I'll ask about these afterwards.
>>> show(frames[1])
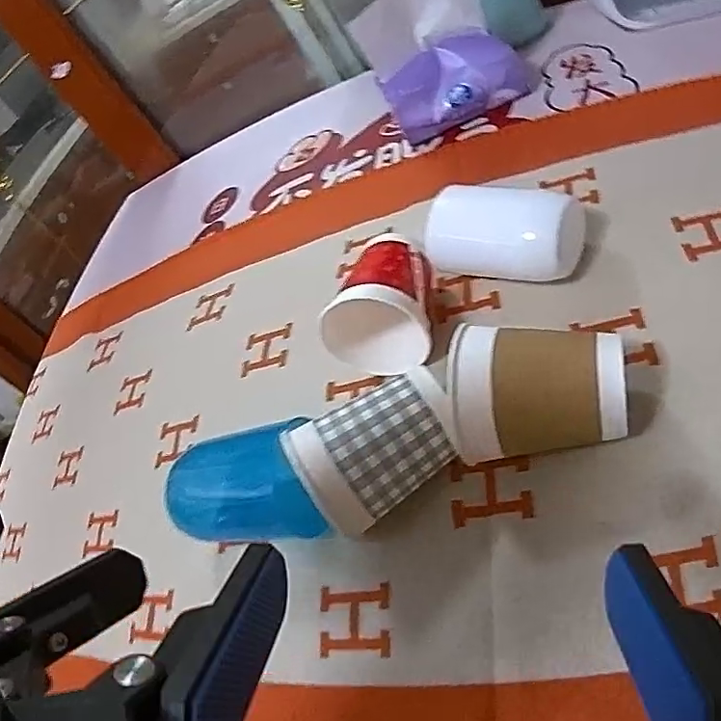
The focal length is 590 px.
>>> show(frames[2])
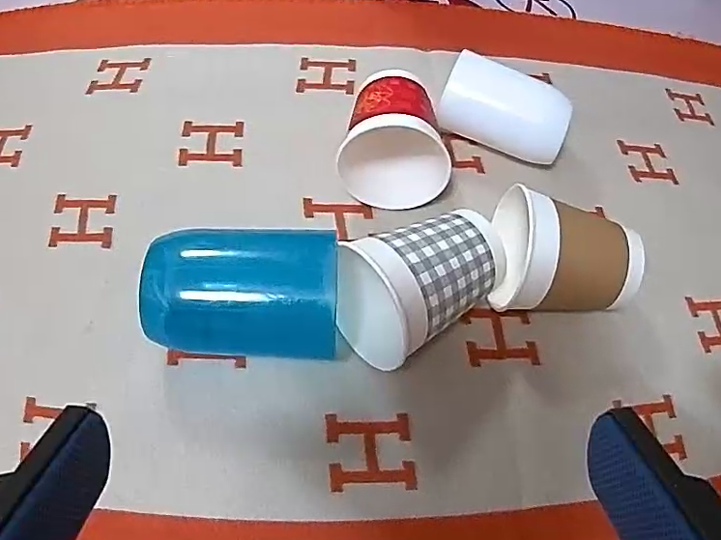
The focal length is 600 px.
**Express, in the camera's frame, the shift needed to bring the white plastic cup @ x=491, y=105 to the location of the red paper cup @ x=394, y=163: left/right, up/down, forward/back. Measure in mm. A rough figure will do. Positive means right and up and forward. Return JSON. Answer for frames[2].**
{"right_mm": -70, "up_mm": -45, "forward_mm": -19}

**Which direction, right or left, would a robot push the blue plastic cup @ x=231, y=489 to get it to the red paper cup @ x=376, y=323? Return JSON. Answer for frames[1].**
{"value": "right"}

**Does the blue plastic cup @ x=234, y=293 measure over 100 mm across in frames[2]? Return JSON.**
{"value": false}

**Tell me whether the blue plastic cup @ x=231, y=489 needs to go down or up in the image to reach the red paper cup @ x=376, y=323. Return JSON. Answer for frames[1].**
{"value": "up"}

